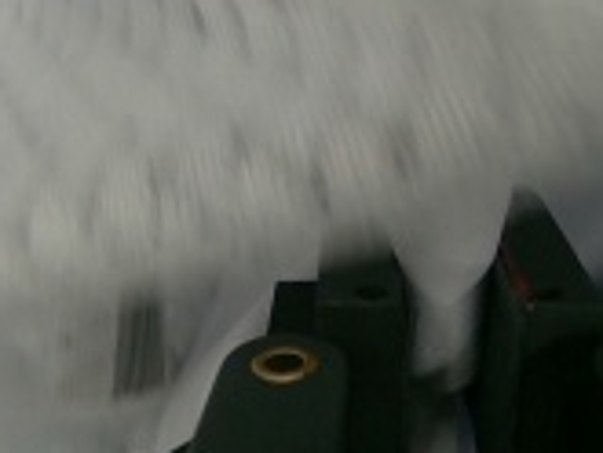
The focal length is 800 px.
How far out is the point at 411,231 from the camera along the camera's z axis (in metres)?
0.090

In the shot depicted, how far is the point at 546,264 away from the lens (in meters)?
0.082

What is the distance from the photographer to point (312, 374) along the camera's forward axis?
0.224ft

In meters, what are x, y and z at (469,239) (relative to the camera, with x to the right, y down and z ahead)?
(0.019, 0.001, 0.088)

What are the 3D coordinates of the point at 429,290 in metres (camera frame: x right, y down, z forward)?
(0.014, 0.007, 0.087)

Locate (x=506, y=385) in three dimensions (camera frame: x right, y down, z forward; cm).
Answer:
(2.0, 1.6, 7.8)

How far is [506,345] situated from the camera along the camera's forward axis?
0.078 metres

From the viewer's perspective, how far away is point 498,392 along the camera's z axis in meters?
0.079

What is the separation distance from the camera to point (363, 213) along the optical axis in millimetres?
92

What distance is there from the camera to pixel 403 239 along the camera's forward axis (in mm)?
90

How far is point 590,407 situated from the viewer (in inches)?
2.75

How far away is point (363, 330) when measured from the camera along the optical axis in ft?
0.252
